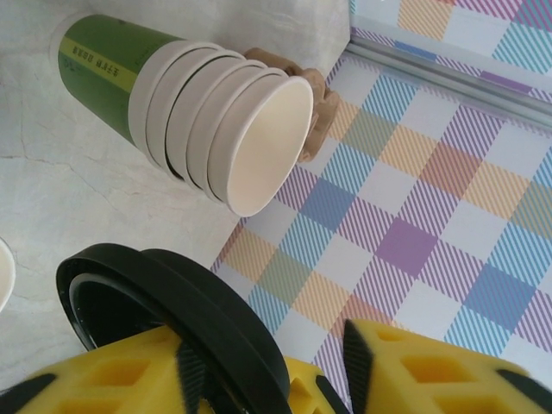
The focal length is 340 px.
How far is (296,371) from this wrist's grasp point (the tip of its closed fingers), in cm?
3.8

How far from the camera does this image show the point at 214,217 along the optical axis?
22.46 inches

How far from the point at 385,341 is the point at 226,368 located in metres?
0.035

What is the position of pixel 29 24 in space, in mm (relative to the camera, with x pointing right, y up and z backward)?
(-155, 118, -215)

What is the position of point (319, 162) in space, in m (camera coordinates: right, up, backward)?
(0.105, 0.099, -0.734)

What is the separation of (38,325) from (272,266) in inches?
17.32

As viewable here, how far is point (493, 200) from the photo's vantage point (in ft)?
2.083

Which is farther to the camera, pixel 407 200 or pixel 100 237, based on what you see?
pixel 407 200

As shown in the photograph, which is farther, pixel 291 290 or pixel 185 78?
pixel 291 290

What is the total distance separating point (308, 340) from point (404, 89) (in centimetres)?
55.9

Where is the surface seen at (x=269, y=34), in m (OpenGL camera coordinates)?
(-0.002, 0.229, -0.442)

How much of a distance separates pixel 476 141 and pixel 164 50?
664 mm

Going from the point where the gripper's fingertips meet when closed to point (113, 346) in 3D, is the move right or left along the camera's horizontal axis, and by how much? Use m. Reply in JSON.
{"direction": "left", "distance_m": 0.035}

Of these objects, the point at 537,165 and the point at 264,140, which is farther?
the point at 537,165

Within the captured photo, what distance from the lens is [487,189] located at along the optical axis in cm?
64.1

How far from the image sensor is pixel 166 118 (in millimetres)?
184

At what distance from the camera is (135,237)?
41.7 centimetres

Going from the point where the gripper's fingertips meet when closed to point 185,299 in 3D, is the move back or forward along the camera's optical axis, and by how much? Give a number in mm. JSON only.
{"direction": "back", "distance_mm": 20}

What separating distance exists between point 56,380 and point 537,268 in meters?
0.744

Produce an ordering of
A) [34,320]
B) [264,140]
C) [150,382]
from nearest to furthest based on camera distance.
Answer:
[150,382], [264,140], [34,320]

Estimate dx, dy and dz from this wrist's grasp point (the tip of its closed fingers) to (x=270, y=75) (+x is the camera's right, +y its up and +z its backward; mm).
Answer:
(-1, 106, -88)

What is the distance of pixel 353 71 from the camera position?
0.756 meters

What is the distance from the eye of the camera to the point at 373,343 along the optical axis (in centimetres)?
7.3

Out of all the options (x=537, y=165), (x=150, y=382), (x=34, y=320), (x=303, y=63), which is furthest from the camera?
(x=537, y=165)

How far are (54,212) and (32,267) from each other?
0.189 feet

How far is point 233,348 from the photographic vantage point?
0.072m

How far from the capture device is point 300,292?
27.11 inches
